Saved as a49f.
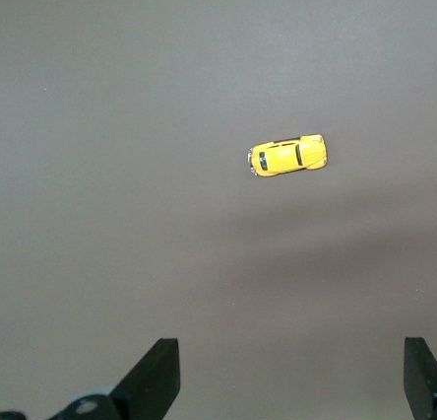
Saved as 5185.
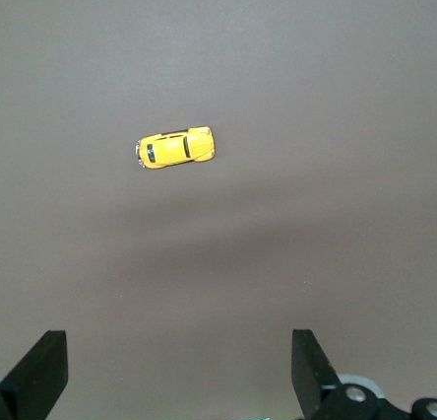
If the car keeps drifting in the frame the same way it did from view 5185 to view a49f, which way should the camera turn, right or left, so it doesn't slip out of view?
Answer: Right.
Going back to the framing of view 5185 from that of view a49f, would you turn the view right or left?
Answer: Right.
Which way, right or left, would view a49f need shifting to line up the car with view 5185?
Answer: Left.
